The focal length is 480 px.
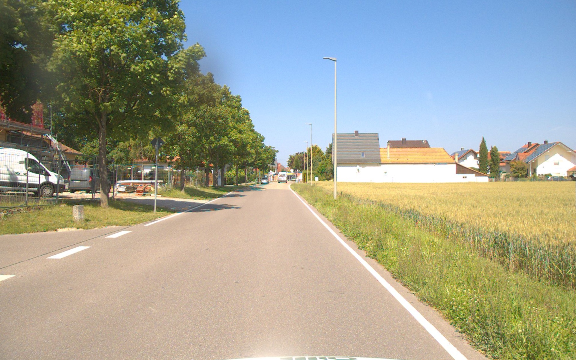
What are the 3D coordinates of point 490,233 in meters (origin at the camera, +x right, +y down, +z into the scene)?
(3.84, 1.05, 9.39)

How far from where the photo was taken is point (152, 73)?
1766cm

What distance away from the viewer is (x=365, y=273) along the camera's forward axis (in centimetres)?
794

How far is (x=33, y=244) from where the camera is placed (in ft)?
35.1

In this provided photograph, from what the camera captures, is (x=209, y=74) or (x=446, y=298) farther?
(x=209, y=74)

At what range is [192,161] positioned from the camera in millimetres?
34537

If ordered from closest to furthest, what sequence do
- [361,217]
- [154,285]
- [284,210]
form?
1. [154,285]
2. [361,217]
3. [284,210]

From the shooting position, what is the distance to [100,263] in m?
8.50

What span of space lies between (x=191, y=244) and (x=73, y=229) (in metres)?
4.61

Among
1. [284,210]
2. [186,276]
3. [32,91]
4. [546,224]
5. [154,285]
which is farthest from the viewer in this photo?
[284,210]

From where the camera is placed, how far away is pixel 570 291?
6319mm

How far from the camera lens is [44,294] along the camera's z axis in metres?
6.35

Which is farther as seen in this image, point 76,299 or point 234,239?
point 234,239

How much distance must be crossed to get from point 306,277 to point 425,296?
202cm

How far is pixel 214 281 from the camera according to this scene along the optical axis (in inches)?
281

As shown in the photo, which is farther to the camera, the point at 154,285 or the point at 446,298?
the point at 154,285

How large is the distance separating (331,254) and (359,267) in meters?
1.55

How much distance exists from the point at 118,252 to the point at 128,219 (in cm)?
653

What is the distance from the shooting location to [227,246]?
10786mm

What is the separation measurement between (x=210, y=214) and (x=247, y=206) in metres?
5.34

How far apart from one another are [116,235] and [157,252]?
3258 millimetres

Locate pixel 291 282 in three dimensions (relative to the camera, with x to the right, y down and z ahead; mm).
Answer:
(-13, 1485, 7154)

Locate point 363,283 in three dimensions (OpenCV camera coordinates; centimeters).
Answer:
(107, 152, 730)
